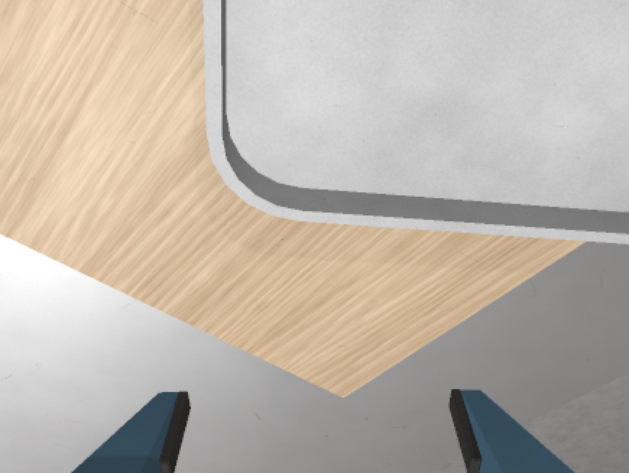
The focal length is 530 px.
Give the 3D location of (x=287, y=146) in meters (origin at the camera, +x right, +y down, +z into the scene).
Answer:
(-0.010, -0.032, 0.188)

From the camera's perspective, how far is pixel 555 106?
0.592ft

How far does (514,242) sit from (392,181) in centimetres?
6.5

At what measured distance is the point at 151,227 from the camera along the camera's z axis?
0.21m

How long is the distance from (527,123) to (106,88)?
143 millimetres

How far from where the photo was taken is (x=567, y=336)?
0.27 m

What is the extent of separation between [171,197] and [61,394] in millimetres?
159

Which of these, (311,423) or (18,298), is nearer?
(18,298)

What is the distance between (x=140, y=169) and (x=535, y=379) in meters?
0.23

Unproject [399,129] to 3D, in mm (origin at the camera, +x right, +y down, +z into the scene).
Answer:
(30, -37, 185)

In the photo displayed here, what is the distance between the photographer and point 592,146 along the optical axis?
0.628 feet

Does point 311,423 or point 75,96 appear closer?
point 75,96

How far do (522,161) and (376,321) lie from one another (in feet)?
0.34

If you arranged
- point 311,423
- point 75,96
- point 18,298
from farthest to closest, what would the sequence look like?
point 311,423
point 18,298
point 75,96

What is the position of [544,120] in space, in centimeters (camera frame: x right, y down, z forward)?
(7.9, -4.0, 18.4)

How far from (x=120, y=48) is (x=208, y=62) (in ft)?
0.11

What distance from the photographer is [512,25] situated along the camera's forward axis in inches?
6.39

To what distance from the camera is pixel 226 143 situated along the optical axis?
0.577 ft

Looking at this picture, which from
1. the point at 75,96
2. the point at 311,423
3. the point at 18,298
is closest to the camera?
the point at 75,96

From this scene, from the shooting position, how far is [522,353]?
279 millimetres

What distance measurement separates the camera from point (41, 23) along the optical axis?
162 millimetres

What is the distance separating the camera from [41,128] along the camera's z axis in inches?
7.26
